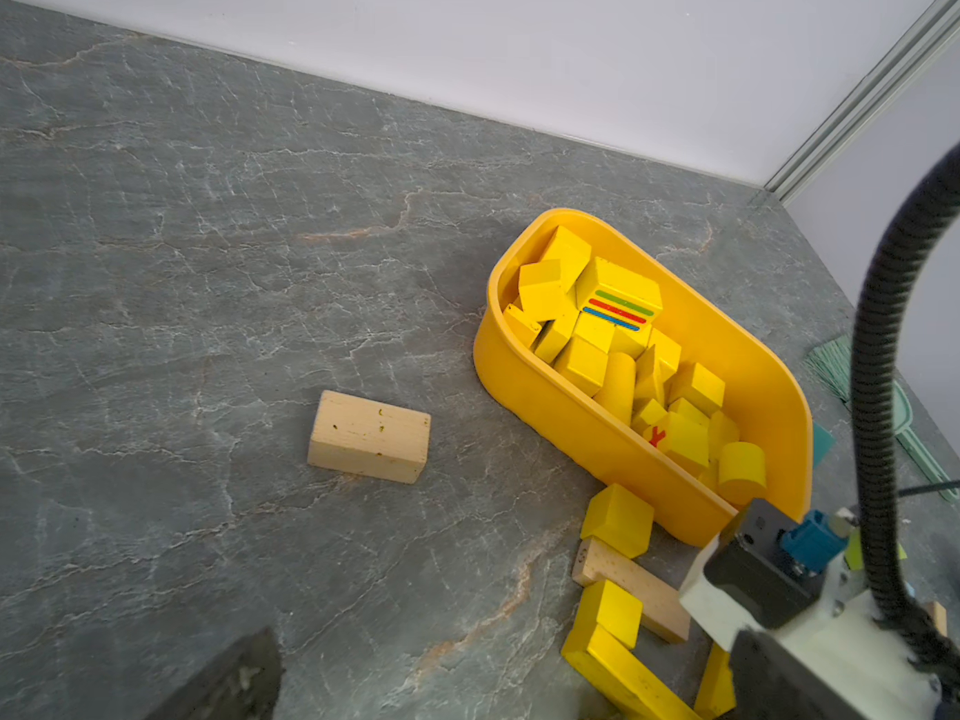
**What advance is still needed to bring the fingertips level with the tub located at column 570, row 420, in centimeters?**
About 18.9 centimeters, forward only.

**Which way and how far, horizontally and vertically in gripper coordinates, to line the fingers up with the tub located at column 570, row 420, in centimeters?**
Go 4.9 centimeters to the right and 5.3 centimeters down.

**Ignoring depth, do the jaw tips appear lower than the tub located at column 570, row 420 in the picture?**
Yes.

